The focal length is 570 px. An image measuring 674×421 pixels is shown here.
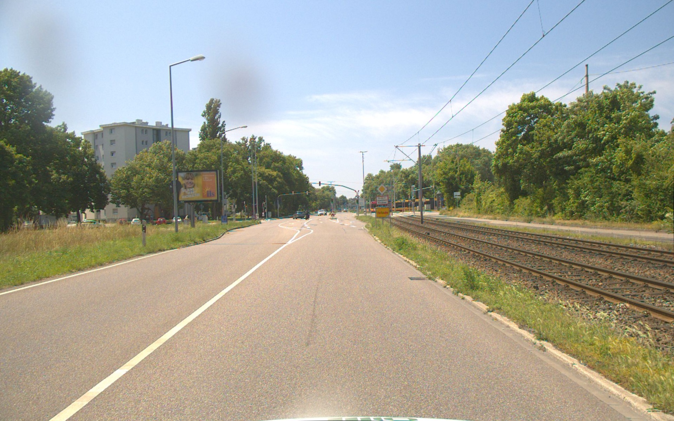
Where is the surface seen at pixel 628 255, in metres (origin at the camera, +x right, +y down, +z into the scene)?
(7.94, 1.27, 15.71)

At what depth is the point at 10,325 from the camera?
793 centimetres

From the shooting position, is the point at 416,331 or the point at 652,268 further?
the point at 652,268

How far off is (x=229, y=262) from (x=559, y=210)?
36.1m

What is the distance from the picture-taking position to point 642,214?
33135mm

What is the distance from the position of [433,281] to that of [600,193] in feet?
98.3

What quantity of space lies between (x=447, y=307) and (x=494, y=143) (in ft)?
160

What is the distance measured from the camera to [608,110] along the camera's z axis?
37.9 m

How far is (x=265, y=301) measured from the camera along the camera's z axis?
986 centimetres

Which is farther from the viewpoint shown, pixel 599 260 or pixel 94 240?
pixel 94 240

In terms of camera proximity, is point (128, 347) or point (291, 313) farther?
point (291, 313)

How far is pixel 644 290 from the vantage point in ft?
34.3

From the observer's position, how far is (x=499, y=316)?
27.3 ft

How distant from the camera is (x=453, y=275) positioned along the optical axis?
12.8 metres

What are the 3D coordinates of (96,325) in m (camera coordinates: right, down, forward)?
(-3.41, 1.57, 7.86)

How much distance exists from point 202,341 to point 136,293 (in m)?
4.64

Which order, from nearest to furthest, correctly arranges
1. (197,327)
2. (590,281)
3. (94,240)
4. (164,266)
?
(197,327) → (590,281) → (164,266) → (94,240)

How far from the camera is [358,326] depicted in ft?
25.2

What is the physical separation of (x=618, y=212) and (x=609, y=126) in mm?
5286

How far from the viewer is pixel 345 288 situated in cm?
1155

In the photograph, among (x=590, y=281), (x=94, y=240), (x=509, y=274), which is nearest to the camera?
(x=590, y=281)

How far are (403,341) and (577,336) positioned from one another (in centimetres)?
199

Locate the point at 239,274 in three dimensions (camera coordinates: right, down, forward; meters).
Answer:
(-2.52, 1.58, 13.89)
